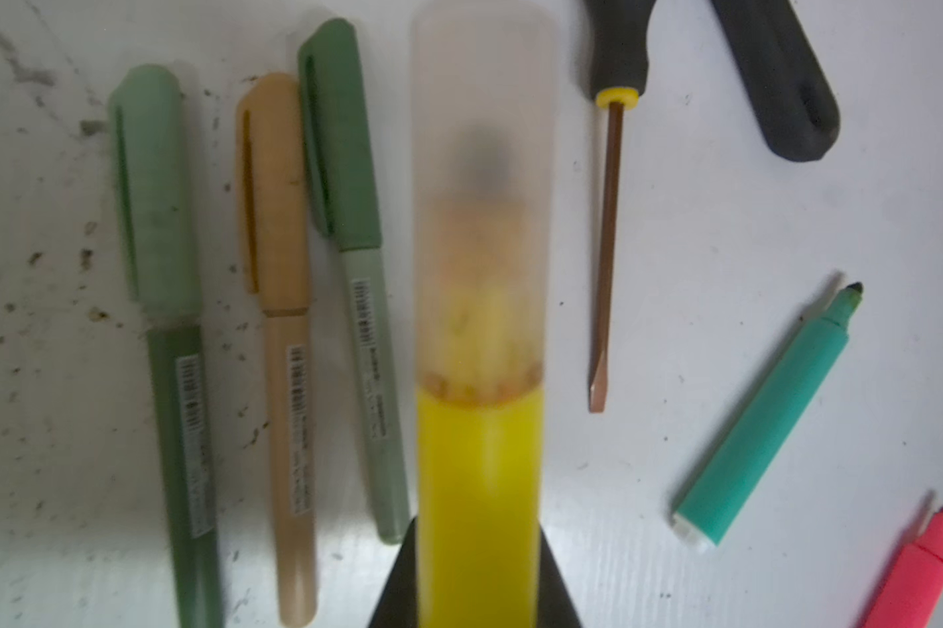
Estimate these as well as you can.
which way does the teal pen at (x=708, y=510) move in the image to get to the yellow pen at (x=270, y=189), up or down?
up
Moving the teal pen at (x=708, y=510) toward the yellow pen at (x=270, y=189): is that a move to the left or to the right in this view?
left
